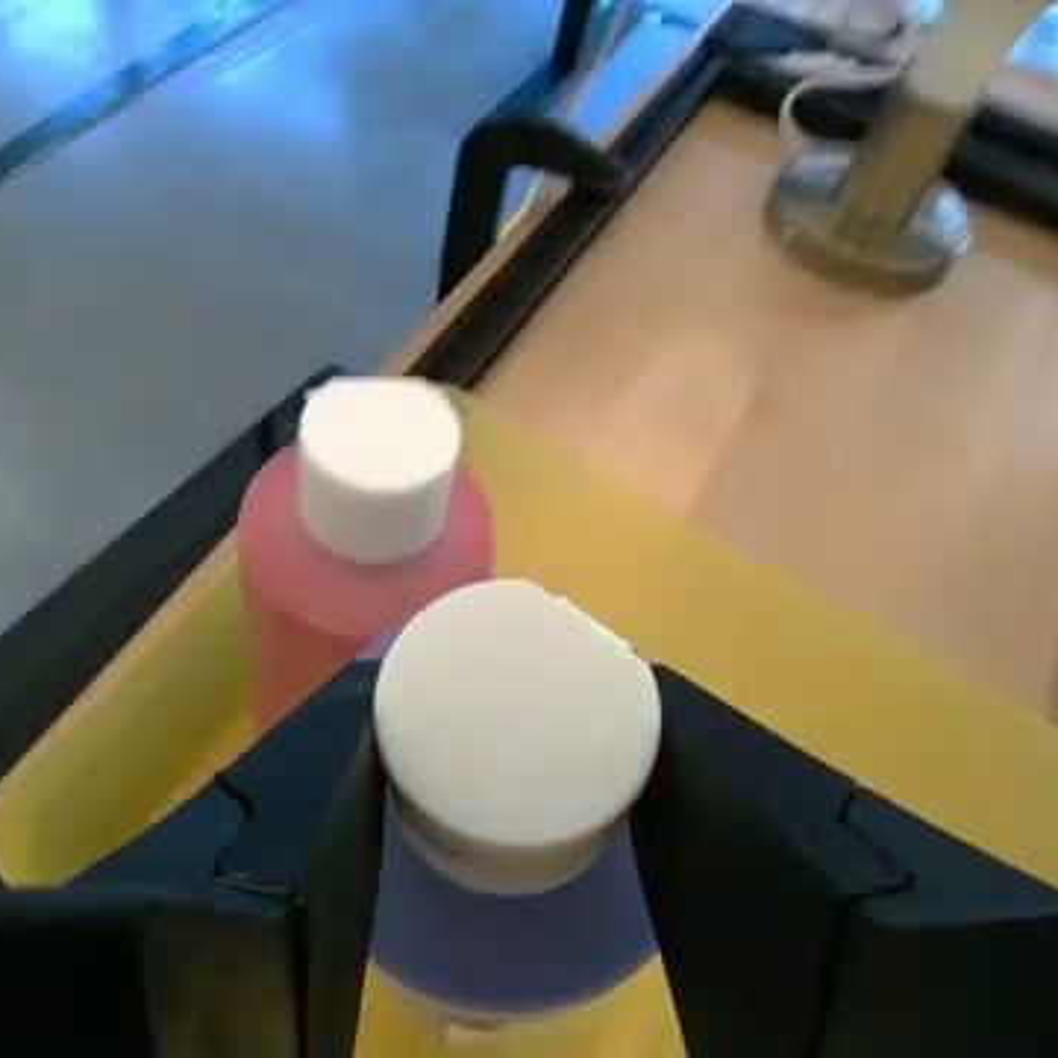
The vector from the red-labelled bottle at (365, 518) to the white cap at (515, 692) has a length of 8 cm.
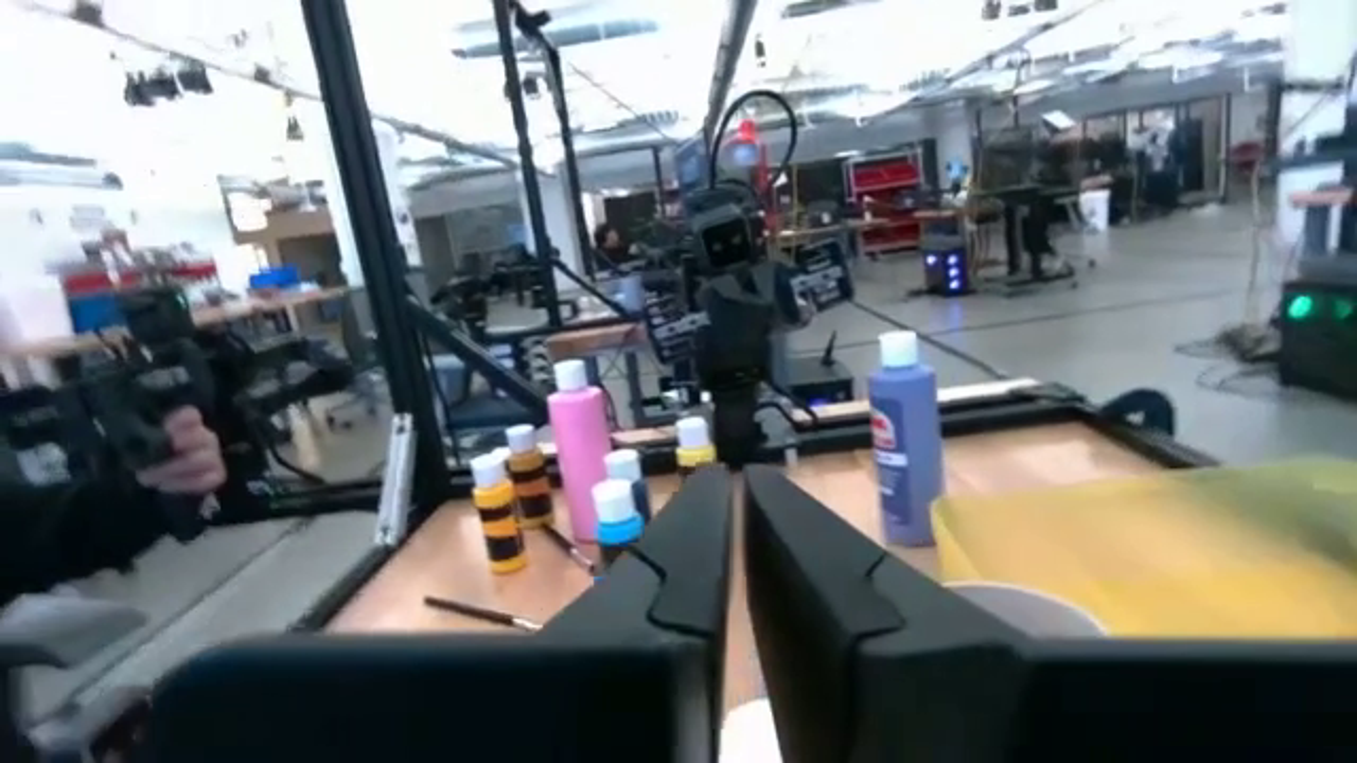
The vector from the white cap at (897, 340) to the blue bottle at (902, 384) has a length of 4 cm.
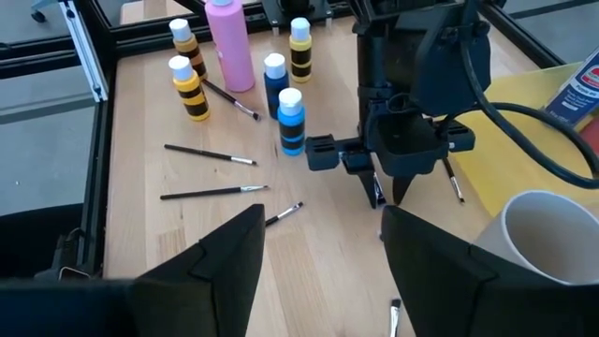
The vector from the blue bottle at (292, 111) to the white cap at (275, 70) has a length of 7 cm.
